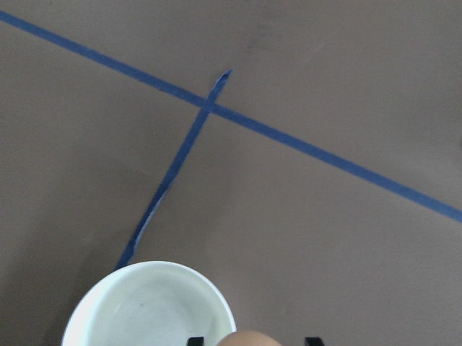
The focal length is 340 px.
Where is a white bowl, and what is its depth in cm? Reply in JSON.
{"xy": [156, 303], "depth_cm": 27.5}
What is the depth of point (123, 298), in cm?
26.7
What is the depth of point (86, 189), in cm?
30.0
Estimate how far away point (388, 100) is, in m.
0.321
